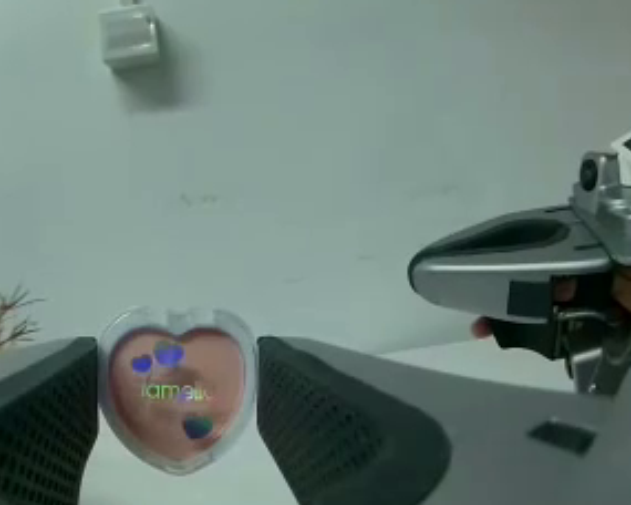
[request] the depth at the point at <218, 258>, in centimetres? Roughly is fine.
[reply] approx. 52 centimetres
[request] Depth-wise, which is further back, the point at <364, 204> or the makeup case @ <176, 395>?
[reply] the point at <364, 204>
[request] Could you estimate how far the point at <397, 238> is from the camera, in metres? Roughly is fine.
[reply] approx. 0.62 metres
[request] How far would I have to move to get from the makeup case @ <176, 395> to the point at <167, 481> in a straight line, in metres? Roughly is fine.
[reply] approx. 0.37 metres
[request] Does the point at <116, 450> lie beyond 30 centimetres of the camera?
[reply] yes
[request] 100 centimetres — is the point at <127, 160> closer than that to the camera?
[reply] yes
